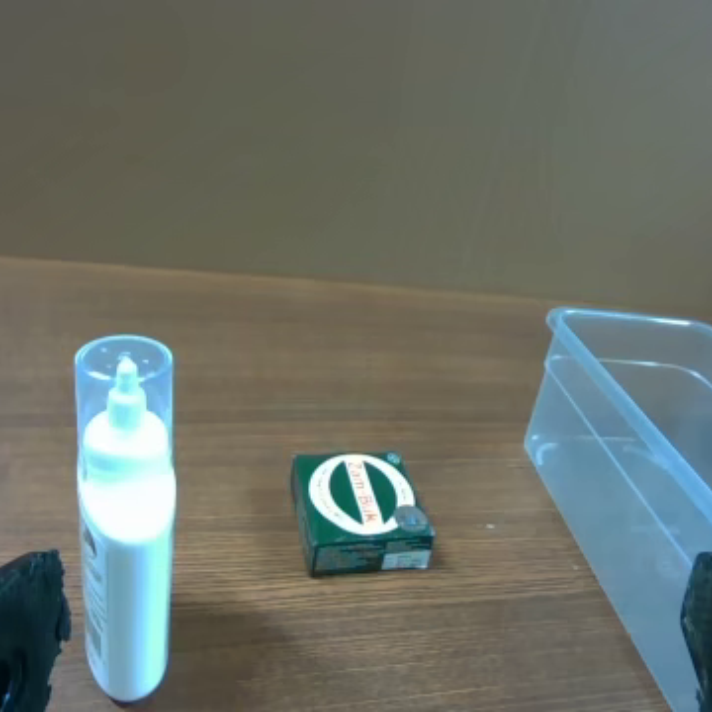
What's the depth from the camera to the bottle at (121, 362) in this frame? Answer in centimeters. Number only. 20.4
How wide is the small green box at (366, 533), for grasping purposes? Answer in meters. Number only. 0.063
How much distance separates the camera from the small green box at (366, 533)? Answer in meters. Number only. 0.315
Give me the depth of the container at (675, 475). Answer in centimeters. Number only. 27.1
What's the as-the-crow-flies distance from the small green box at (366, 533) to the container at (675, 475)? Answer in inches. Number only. 5.6
